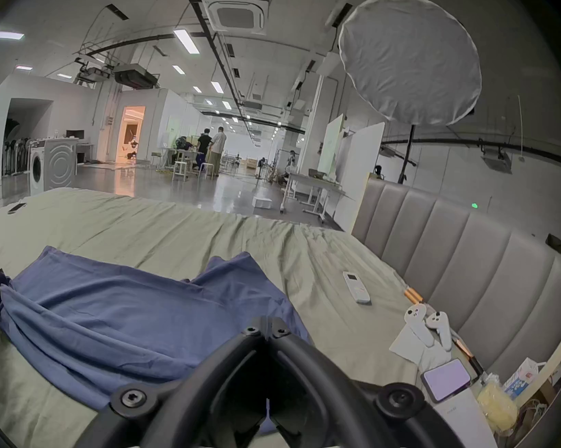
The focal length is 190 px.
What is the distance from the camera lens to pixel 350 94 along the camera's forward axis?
17.134 feet

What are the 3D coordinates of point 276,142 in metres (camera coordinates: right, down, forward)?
(-0.114, -3.058, 6.908)

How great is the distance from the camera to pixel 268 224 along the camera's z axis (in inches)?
36.00

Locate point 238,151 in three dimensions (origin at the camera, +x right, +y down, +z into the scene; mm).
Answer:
(-1501, -2680, 6729)

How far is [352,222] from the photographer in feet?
3.570

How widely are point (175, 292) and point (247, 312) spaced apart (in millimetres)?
153

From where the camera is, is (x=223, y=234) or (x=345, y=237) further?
(x=345, y=237)

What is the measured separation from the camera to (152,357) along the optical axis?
0.191m

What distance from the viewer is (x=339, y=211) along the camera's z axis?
10.875 feet

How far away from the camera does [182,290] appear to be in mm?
341

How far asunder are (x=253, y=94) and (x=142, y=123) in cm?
441.6

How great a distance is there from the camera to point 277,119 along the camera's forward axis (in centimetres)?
704.1

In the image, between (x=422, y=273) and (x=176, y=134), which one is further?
(x=176, y=134)

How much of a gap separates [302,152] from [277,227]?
5366 mm

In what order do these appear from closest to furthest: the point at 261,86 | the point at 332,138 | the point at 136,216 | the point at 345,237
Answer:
the point at 136,216
the point at 345,237
the point at 332,138
the point at 261,86

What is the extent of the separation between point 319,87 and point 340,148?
2.980m

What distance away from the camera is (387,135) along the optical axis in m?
7.873

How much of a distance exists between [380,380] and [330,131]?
15.199 ft

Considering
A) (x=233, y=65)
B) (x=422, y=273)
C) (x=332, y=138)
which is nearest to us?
(x=422, y=273)

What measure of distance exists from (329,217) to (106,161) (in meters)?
7.692

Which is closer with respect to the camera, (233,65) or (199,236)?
(199,236)

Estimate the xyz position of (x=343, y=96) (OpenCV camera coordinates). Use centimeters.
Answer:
(207.4, -411.9, 521.3)

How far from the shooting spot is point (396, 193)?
768 millimetres
